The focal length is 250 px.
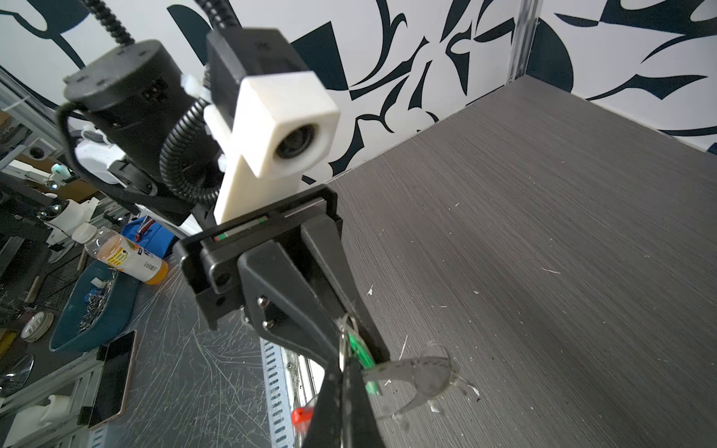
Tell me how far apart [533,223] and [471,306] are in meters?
0.19

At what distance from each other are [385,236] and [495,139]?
0.34 metres

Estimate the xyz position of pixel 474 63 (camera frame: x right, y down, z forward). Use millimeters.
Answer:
(356, -410, 671)

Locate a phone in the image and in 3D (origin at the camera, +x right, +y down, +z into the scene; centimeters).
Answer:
(112,376), at (-48.8, 29.9, 53.4)

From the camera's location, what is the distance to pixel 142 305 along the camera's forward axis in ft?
2.08

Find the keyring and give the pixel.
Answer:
(425,370)

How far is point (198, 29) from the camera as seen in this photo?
17.50 inches

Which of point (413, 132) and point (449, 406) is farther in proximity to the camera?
point (413, 132)

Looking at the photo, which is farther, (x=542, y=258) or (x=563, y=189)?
(x=563, y=189)

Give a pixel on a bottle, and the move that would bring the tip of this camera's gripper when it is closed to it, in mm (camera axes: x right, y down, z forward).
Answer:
(128, 260), offset (-498, 22, 494)

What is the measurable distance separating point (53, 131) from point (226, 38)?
61.0 cm

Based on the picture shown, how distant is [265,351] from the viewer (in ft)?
1.54

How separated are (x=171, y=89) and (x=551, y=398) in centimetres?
49.2

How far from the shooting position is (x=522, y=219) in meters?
0.46

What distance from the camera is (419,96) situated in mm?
682

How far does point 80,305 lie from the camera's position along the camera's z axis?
2.131 ft

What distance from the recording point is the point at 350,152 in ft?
2.37

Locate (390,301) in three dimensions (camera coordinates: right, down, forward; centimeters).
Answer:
(8.7, 12.5, 45.0)

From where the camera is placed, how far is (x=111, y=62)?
0.483 ft

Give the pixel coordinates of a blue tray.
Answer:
(92,310)

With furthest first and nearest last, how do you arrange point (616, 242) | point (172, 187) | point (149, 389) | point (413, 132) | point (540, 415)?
1. point (413, 132)
2. point (149, 389)
3. point (616, 242)
4. point (540, 415)
5. point (172, 187)

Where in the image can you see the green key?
(360, 353)
